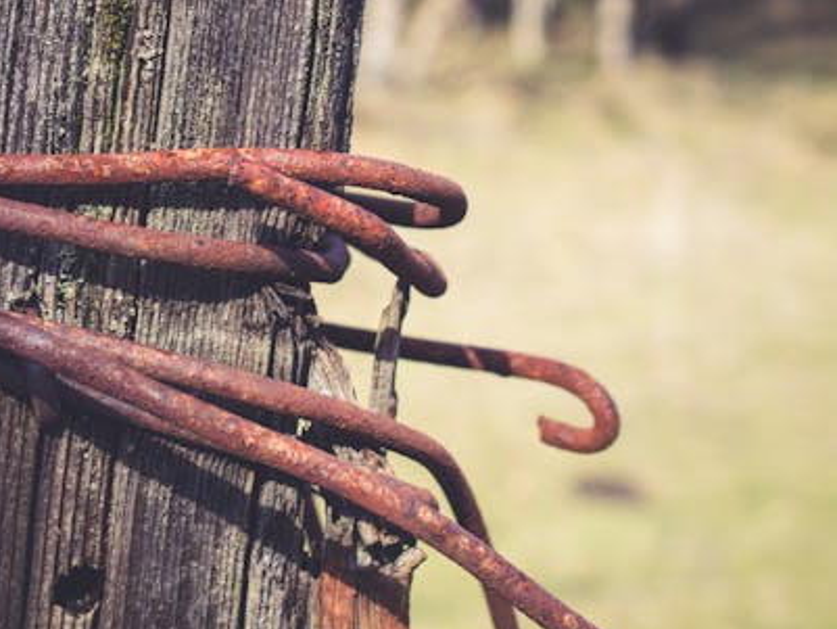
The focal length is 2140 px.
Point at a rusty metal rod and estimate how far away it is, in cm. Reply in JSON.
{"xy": [510, 368], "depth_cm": 41.4}
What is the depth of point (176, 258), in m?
0.365
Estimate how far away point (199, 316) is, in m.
0.377
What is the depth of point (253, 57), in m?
0.375
